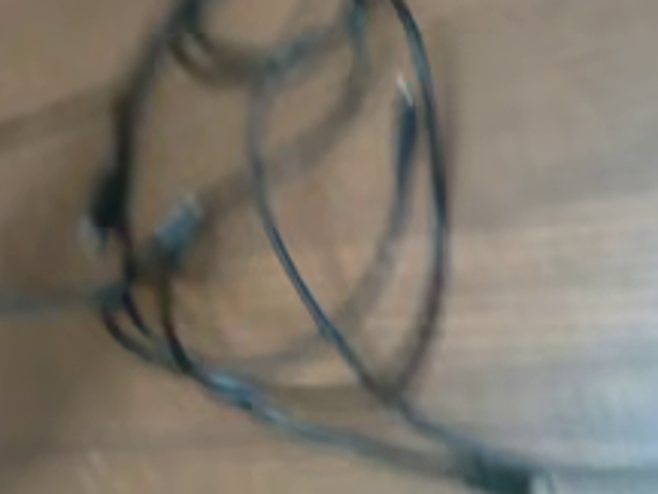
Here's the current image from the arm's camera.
**What's the distance between point (162, 80) and point (125, 40) in cm? No need to be exact. Reply in plain English.**
A straight line from point (162, 80) to point (125, 40) would be 4 centimeters long.

**Check: point (122, 225) nearer than 82 centimeters to camera?**
Yes

**Okay, point (453, 107) versus point (162, 80): which one's closer to the camera? Reply in plain English.**
For point (453, 107) versus point (162, 80), closer to the camera is point (453, 107).

